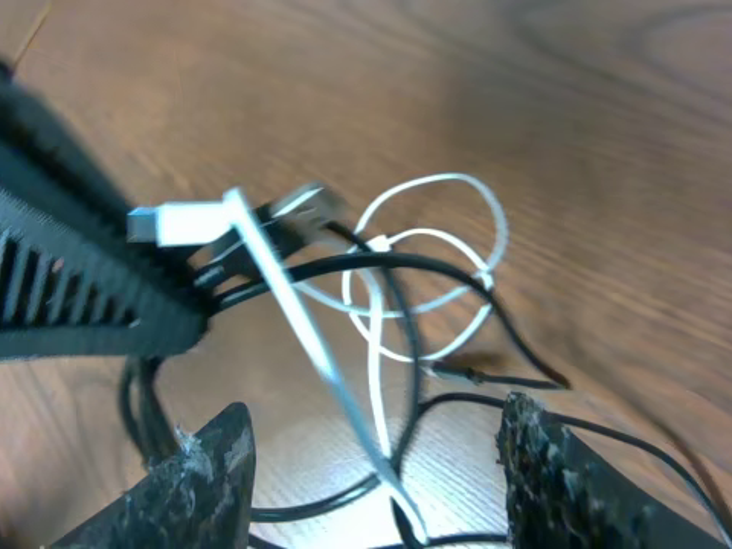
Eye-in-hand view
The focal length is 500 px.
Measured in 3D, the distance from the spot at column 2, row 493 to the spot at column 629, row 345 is 0.58m.
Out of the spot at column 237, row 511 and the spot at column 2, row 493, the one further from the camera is the spot at column 2, row 493.
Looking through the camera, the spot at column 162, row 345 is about 0.13m away.
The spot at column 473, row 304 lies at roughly 0.33m from the camera.
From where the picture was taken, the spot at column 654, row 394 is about 0.27m away.
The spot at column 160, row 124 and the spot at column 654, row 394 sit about 0.52m from each other.
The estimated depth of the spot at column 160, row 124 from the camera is 0.54m.
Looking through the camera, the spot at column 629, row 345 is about 0.28m away.
